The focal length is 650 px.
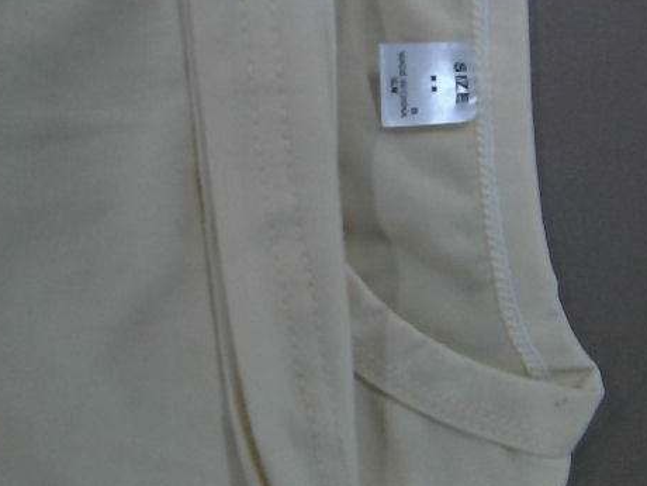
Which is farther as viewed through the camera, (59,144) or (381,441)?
(381,441)

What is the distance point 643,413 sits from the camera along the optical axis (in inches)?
7.11

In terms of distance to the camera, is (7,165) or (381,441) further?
(381,441)

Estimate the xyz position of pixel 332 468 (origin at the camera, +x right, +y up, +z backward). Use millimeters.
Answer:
(2, -55, -164)

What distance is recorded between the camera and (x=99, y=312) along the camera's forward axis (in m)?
0.155

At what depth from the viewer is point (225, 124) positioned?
15.4cm

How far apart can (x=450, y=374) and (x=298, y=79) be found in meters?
0.085

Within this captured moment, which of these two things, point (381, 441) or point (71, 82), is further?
point (381, 441)

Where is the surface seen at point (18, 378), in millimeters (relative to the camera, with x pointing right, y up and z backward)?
(-69, -31, -152)

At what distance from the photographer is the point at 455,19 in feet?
0.536

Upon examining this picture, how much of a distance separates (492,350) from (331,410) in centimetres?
4.6

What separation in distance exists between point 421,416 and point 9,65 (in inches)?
5.09

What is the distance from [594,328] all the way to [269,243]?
92mm

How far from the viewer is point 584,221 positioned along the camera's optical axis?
175 millimetres

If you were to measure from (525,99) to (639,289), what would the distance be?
6.2cm

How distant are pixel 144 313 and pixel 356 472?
66 mm

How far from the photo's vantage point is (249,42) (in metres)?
0.153

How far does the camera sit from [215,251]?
0.518 feet

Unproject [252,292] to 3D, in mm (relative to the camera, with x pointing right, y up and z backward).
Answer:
(-17, -12, -158)

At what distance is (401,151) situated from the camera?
161mm

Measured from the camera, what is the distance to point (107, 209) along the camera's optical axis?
15.3cm
